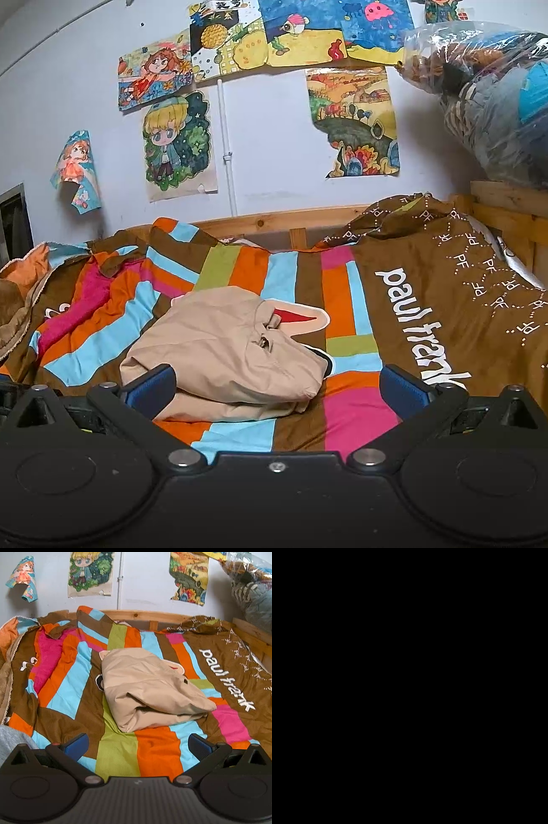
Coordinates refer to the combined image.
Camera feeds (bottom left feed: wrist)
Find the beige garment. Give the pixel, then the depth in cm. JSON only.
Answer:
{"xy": [149, 688], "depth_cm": 34.6}

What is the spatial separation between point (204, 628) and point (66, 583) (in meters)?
0.837

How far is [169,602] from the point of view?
83.0 cm

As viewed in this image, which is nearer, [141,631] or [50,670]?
[50,670]

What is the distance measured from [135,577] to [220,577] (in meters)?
0.568

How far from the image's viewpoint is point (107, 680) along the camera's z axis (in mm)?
386

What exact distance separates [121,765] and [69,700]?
0.195 m

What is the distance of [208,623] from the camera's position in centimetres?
75.7

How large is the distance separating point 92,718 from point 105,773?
13.1 cm

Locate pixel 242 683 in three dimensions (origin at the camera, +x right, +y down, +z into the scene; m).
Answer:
(0.433, -0.022, 0.525)

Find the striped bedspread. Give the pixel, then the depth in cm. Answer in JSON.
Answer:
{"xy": [67, 686], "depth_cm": 37.5}

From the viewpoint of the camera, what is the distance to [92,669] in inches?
20.26

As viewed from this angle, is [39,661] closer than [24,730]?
No

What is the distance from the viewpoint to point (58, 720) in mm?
264

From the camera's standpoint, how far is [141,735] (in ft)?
1.074

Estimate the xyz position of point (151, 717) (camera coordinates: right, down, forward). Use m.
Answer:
(0.036, 0.069, 0.358)

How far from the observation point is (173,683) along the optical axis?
40.2 centimetres

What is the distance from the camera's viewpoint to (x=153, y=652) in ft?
2.298

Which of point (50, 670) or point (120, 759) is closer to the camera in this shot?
point (120, 759)
